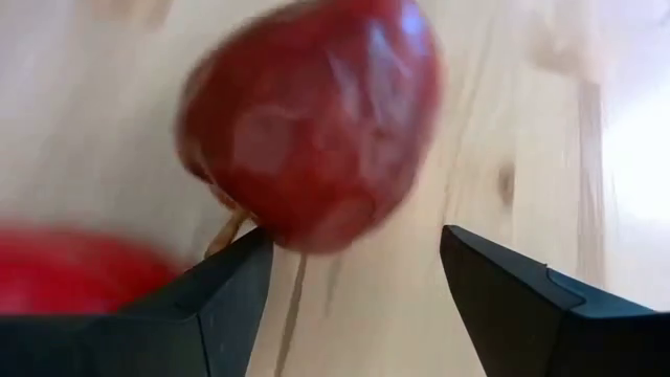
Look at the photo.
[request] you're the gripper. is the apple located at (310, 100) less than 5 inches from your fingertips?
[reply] yes
